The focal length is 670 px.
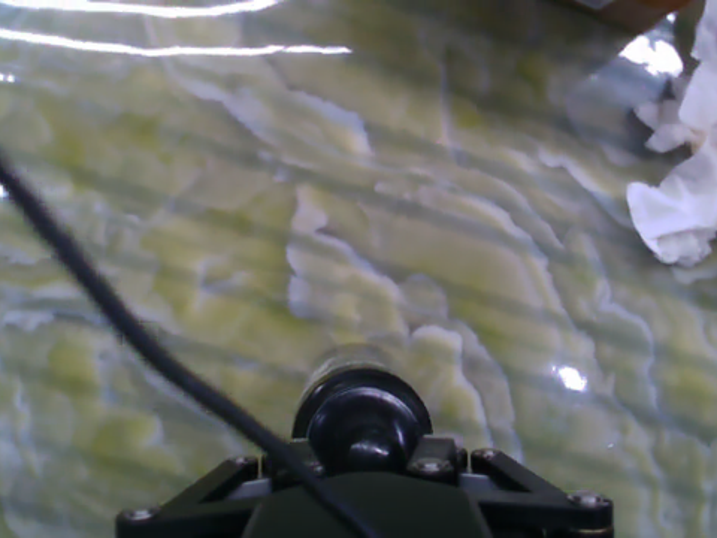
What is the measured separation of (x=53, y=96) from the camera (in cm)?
41.0

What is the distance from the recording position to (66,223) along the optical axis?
0.411 m

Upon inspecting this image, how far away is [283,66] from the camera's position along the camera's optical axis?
0.413 m

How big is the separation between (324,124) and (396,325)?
13.1 cm

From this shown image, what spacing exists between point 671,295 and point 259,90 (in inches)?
11.24

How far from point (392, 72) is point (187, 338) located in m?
0.205

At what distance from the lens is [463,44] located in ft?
1.366

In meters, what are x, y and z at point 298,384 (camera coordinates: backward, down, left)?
(-0.415, 0.071, 0.037)

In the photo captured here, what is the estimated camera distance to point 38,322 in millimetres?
411

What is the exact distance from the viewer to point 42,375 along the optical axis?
411 mm

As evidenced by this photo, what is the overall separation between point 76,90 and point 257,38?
0.369ft

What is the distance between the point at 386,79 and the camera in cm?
41.5

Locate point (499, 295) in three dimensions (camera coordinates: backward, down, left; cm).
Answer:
(-41.7, 1.6, -8.8)

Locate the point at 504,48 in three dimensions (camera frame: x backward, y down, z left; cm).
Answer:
(-41.7, -13.7, -9.1)

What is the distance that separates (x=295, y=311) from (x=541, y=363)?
0.156 meters

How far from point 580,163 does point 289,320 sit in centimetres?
20.6

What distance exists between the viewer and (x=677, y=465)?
41.9 centimetres

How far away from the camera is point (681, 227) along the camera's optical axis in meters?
0.395
